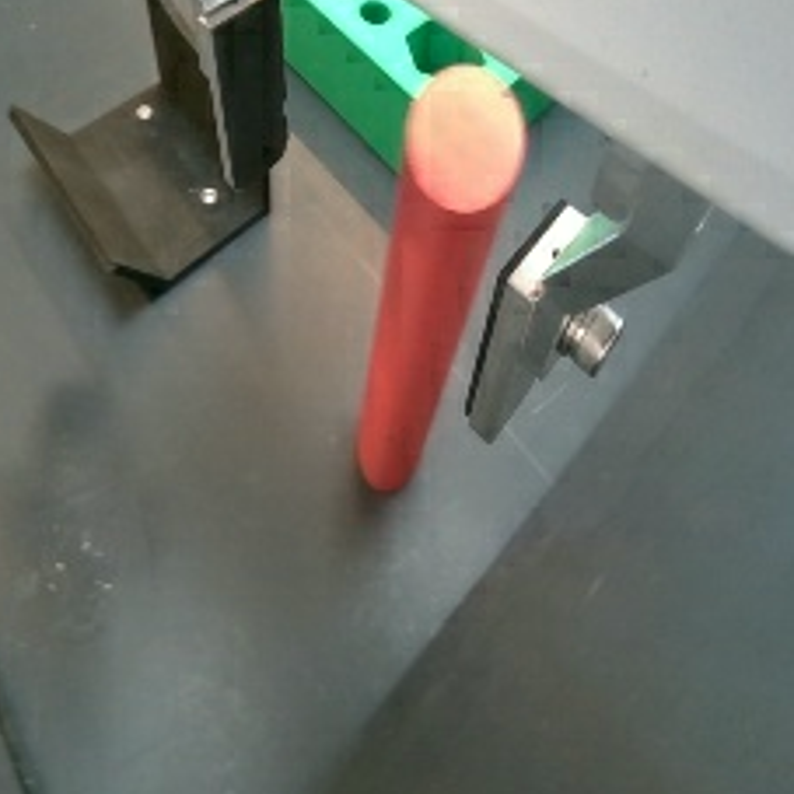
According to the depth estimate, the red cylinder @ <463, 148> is 164 mm from the camera.
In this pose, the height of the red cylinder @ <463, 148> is 151 mm.
